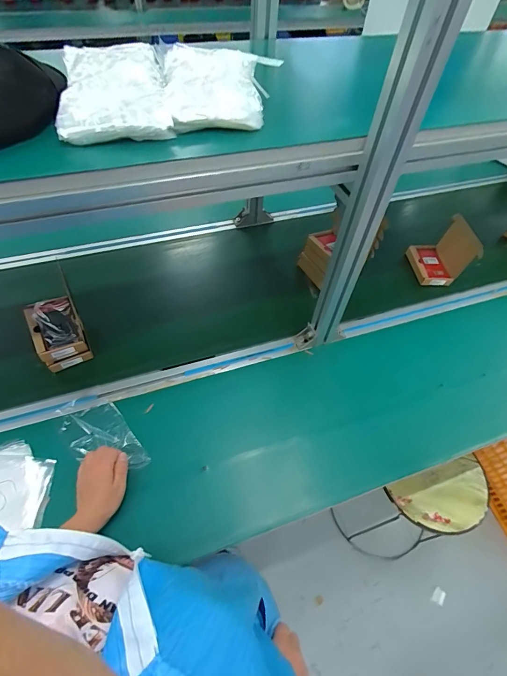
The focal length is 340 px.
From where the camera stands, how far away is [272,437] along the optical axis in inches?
25.32

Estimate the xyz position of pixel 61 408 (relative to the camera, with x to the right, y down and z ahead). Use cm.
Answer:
(-36.0, 13.2, 63.5)

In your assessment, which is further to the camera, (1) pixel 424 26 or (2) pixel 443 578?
(2) pixel 443 578

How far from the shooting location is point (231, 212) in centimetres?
97.1

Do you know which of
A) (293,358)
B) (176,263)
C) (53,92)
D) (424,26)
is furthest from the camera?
(176,263)

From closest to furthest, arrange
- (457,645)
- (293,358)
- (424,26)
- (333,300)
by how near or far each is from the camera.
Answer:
1. (424,26)
2. (333,300)
3. (293,358)
4. (457,645)

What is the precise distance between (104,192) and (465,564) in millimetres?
1574

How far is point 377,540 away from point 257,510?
3.023 feet

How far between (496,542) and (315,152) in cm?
147.7

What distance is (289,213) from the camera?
1.046 metres

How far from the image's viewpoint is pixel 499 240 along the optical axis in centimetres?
108.7

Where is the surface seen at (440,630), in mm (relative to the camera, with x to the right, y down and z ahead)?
(624, 976, 1126)

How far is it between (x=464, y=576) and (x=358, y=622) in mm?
414

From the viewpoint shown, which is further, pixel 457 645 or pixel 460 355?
pixel 457 645

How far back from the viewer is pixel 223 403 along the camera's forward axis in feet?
2.197

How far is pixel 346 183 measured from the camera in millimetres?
472

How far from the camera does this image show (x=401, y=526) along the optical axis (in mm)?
1226

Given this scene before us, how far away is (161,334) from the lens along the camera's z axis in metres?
0.770

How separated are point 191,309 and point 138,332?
5.42 inches

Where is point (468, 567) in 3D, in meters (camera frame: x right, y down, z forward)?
(0.763, 0.816, 1.201)

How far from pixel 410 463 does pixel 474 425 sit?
0.163m

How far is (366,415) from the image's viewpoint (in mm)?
670
